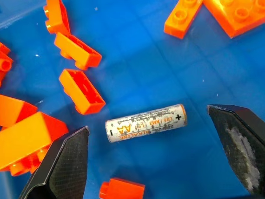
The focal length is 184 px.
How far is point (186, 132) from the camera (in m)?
0.116
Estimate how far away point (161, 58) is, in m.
0.132
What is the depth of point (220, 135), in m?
0.093
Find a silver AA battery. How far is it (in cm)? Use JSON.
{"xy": [146, 123], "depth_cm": 10.7}
